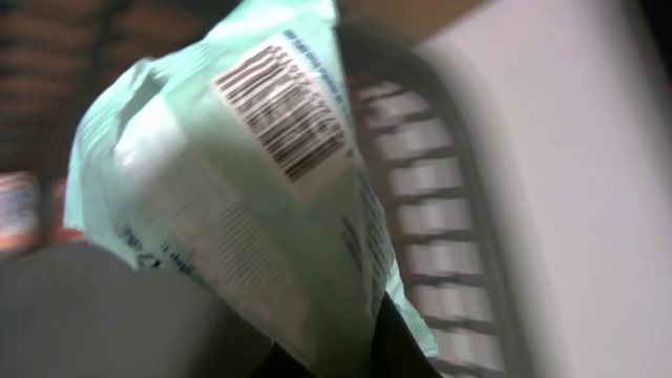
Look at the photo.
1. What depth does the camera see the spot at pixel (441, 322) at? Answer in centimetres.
27.2cm
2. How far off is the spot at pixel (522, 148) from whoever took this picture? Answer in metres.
0.487m
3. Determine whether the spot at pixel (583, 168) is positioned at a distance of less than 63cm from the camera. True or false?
True
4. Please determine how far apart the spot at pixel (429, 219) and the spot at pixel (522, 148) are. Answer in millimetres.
284mm
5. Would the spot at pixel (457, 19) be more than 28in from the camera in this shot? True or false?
False
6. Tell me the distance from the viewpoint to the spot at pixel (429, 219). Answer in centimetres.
29.0cm
